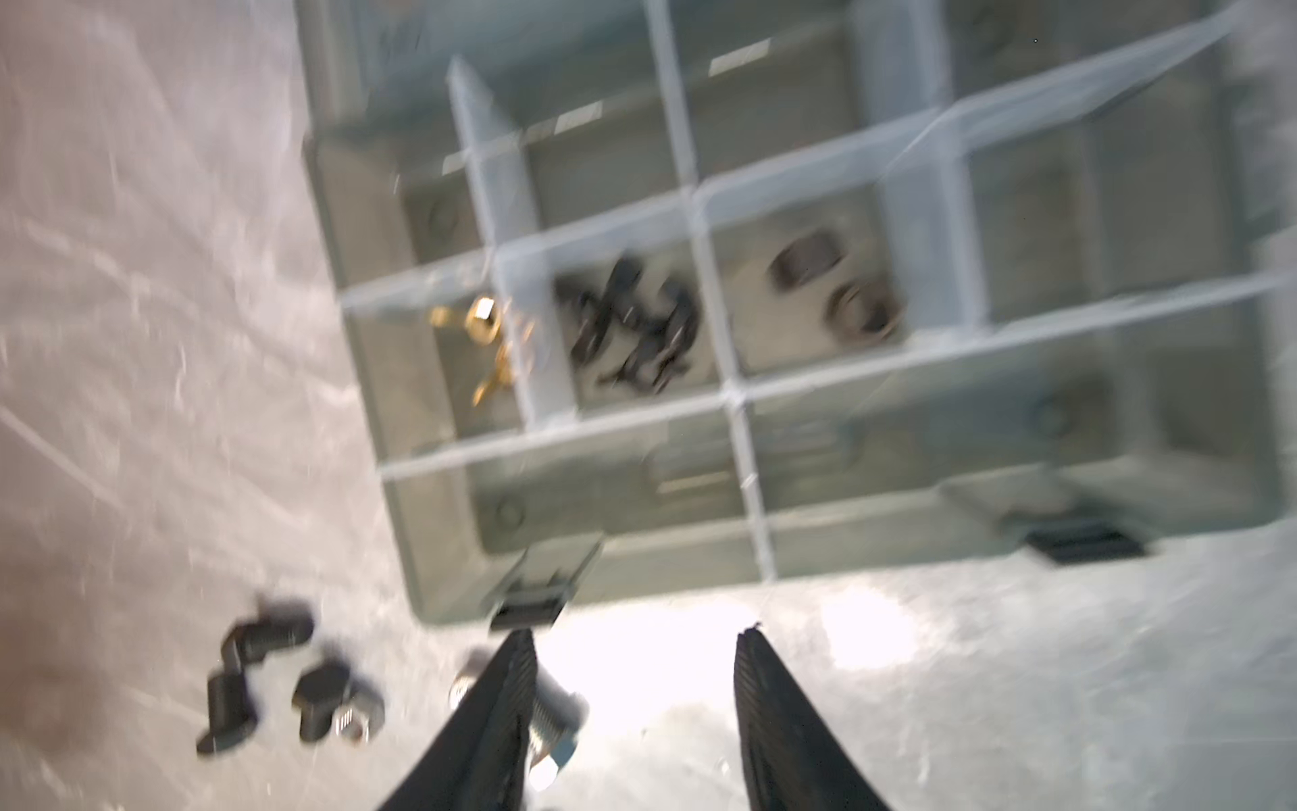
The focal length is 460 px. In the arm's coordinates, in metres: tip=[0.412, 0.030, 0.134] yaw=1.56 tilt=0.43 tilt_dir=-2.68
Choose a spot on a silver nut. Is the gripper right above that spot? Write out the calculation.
Silver nut: at (358, 719)
Spot straight below the gripper: (690, 491)
Gap right in the picture ≈ -0.181 m
Gap up in the picture ≈ -0.131 m
Picture right, in the arm's axes = (cos(yaw), sin(yaw)) = (cos(1.56), sin(1.56)) = (0.011, 1.000)
Picture up, in the arm's axes = (-sin(yaw), cos(yaw)) = (-1.000, 0.011)
Move = gap right · picture right + gap up · picture up = -0.181 · (0.011, 1.000) + (-0.131) · (-1.000, 0.011) = (0.129, -0.182) m
New position = tip + move = (0.412, 0.030) + (0.129, -0.182) = (0.541, -0.152) m
Distance to move = √(0.129² + (-0.182)²) = 0.223 m
Lined up (within 0.02 m)? 0.223 ≥ 0.02, so no
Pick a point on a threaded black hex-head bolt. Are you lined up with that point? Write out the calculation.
Threaded black hex-head bolt: at (232, 716)
Spot straight below the gripper: (690, 491)
Gap right in the picture ≈ -0.267 m
Gap up in the picture ≈ -0.143 m
Picture right, in the arm's axes = (cos(yaw), sin(yaw)) = (cos(1.56), sin(1.56)) = (0.011, 1.000)
Picture up, in the arm's axes = (-sin(yaw), cos(yaw)) = (-1.000, 0.011)
Move = gap right · picture right + gap up · picture up = -0.267 · (0.011, 1.000) + (-0.143) · (-1.000, 0.011) = (0.140, -0.269) m
New position = tip + move = (0.412, 0.030) + (0.140, -0.269) = (0.552, -0.239) m
Distance to move = √(0.140² + (-0.269)²) = 0.303 m
Lined up (within 0.02 m)? 0.303 ≥ 0.02, so no
